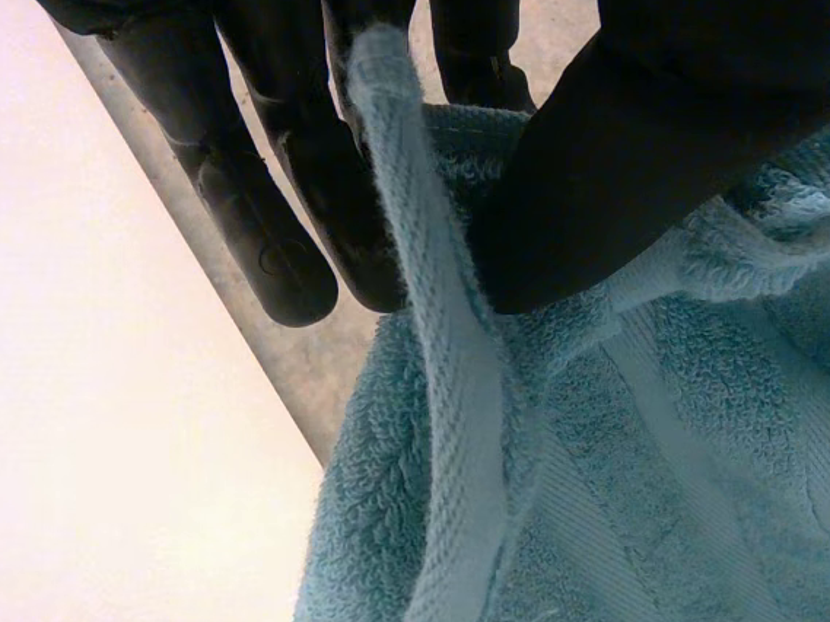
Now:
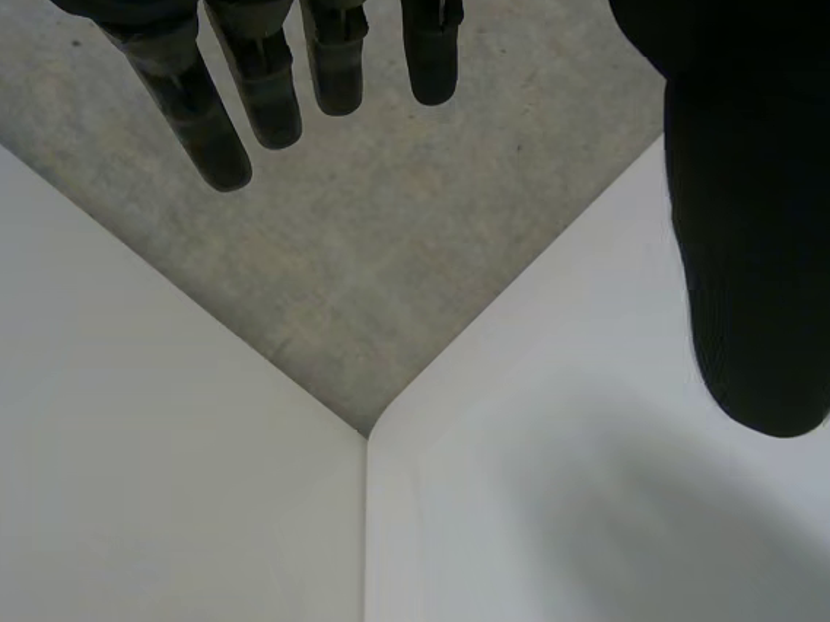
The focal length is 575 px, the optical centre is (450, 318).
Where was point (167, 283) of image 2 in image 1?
[279, 403]
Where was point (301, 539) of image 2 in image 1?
out of view
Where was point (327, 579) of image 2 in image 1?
out of view
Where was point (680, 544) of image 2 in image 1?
out of view
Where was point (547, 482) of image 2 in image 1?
out of view
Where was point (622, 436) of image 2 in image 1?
out of view
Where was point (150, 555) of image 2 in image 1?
out of view
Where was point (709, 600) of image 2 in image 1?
out of view
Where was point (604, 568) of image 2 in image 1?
out of view
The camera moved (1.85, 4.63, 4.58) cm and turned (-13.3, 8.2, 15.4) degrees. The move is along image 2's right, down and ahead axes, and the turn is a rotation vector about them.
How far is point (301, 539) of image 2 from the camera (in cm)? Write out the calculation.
Same point in image 1: out of view, so can't triangulate
Depth by eye ~ 43.2 cm
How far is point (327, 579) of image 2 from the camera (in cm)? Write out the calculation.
Same point in image 1: out of view, so can't triangulate
Depth by eye ~ 41.8 cm
